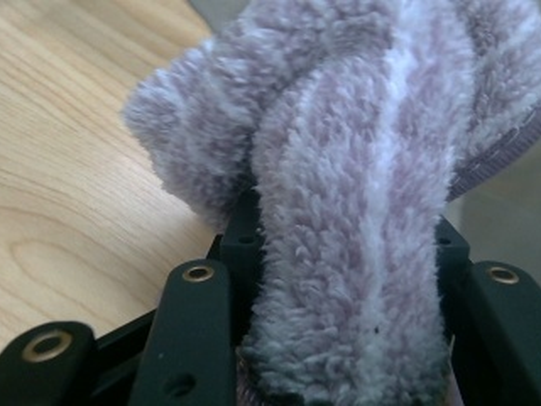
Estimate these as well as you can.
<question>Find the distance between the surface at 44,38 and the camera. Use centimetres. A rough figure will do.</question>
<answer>Around 16 centimetres.</answer>
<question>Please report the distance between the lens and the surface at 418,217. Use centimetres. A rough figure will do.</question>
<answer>Close to 7 centimetres.</answer>
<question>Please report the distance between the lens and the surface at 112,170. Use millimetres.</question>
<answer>It's roughly 140 millimetres from the lens.</answer>
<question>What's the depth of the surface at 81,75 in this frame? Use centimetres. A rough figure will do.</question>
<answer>The surface at 81,75 sits about 16 centimetres away.</answer>
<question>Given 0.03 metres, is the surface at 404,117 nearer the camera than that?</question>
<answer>No.</answer>
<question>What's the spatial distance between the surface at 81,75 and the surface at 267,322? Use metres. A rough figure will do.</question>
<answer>Around 0.14 metres, point to point.</answer>
